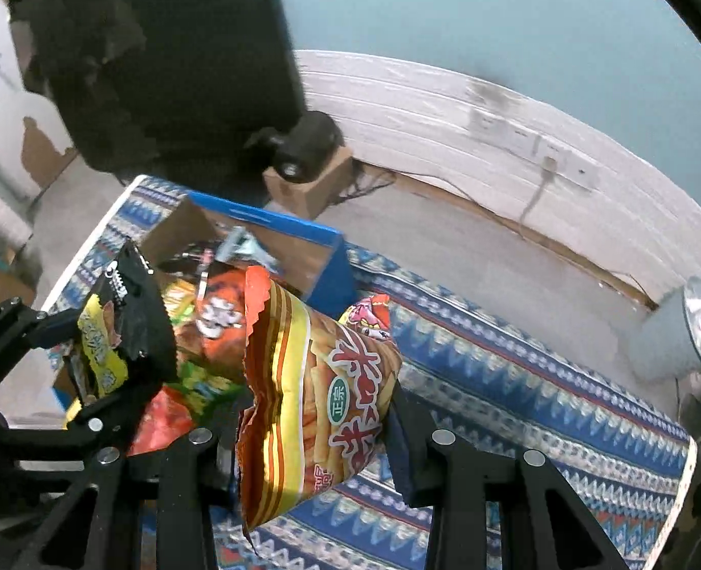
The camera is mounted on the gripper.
Tell me the distance from the viewpoint to the spot at pixel (342, 436).
3.5 in
How far from the camera would you say the spot at pixel (300, 458) is?
3.1 in
What's the straight distance from the spot at pixel (197, 141) over to the spot at pixel (319, 348)?
29.0 in
Estimate depth: the spot at pixel (111, 170).
23.9 in
Which of the spot at pixel (498, 262) and the spot at pixel (109, 235) is at the greater distance from the camera?
The spot at pixel (498, 262)
How far back from the lens is the spot at pixel (319, 348)?
3.6 in
Along the viewing direction, how far away is the spot at pixel (197, 141)?
24.7 in
